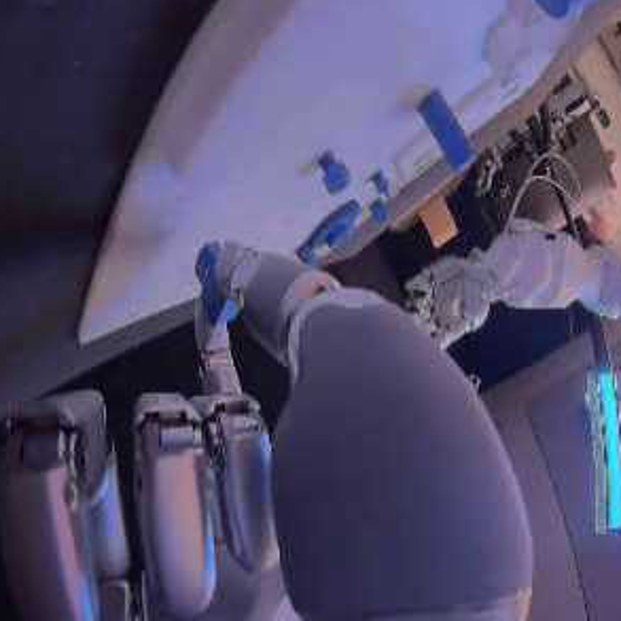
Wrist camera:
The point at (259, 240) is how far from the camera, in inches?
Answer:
8.2 inches
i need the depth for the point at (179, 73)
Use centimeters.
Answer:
6.7 centimeters
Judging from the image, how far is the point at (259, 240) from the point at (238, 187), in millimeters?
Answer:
91 millimeters
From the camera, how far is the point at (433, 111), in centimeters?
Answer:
13.9 centimeters
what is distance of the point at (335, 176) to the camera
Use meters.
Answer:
0.130 meters
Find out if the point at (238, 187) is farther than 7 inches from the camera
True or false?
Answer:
false
